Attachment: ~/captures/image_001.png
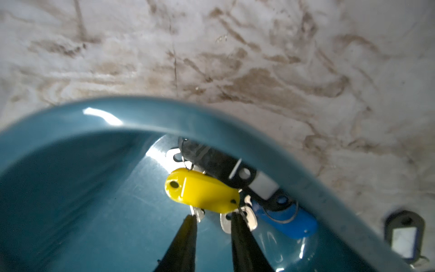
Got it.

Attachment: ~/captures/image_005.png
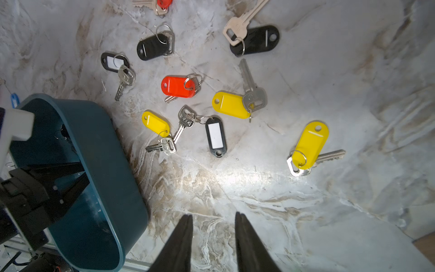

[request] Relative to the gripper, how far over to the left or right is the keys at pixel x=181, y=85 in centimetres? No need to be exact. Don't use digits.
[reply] Left four centimetres
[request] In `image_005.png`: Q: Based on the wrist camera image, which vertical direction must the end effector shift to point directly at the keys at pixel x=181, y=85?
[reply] Up
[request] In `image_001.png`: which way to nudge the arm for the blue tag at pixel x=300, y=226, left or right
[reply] Right
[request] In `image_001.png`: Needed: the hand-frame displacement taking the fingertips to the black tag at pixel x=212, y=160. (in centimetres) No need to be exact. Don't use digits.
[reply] Left zero centimetres, up four centimetres, forward one centimetre
